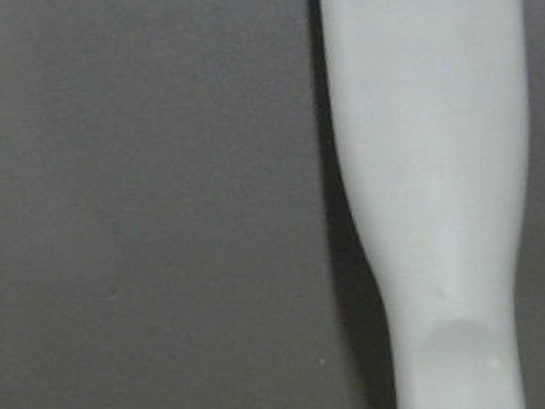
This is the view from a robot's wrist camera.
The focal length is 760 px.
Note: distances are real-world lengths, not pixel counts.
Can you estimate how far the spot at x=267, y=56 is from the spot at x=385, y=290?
The real-world distance between the spot at x=385, y=290 and the spot at x=267, y=56 is approximately 7.4 centimeters.
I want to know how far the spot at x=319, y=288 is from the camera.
The spot at x=319, y=288 sits 20.5 centimeters from the camera.
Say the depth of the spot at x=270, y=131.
The range from the camera to the spot at x=270, y=131 is 20.6 centimeters.
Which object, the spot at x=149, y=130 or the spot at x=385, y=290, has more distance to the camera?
In this photo, of the spot at x=149, y=130 and the spot at x=385, y=290, the more distant one is the spot at x=149, y=130.
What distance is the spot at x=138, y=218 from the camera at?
The distance from the camera to the spot at x=138, y=218 is 21.0 centimeters.
